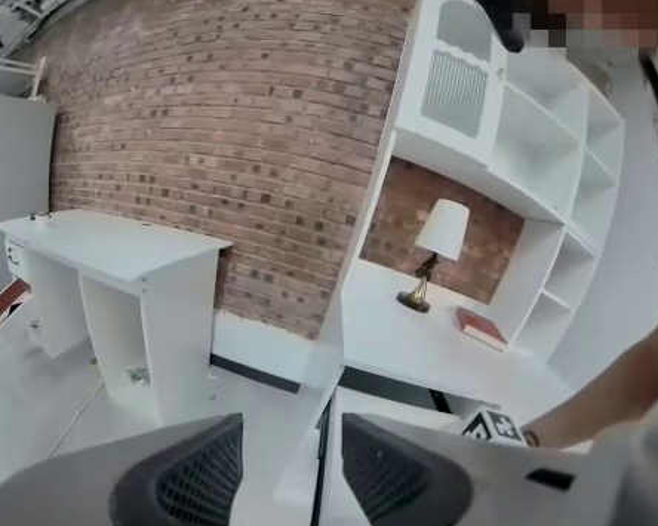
- brick wall position in the image: (221, 120)
- depth to the spot at (408, 412): 432 mm
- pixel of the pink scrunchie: not visible
